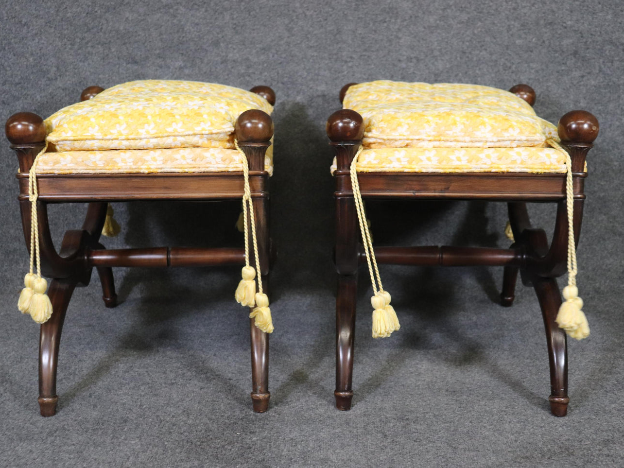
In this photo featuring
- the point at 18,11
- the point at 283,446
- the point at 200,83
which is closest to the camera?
the point at 283,446

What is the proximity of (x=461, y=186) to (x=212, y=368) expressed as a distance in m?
0.59

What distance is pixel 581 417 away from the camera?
1.02 meters

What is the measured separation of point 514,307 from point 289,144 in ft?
2.40

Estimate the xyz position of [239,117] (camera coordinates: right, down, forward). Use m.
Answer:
(-0.11, -0.18, 0.96)

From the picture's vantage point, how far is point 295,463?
896mm

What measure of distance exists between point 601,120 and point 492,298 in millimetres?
559

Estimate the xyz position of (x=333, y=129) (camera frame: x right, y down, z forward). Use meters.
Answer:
(0.03, -0.16, 0.94)

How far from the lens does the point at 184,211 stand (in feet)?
5.58

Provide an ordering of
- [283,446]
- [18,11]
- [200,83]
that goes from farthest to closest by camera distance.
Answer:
[18,11], [200,83], [283,446]

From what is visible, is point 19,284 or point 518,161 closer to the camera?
point 518,161

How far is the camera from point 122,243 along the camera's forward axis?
1.73 m

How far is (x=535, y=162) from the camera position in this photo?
37.9 inches

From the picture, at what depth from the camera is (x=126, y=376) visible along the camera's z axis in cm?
116

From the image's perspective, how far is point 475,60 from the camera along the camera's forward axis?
1.64 meters

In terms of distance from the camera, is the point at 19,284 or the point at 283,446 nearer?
the point at 283,446

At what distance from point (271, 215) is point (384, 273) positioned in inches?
13.9

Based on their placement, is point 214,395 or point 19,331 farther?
point 19,331

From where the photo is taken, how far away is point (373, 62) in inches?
64.7

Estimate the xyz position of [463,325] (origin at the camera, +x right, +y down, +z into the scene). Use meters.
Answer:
(0.36, 0.22, 1.45)

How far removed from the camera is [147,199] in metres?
1.01

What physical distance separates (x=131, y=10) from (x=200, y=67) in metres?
0.23

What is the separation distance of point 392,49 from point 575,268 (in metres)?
0.90
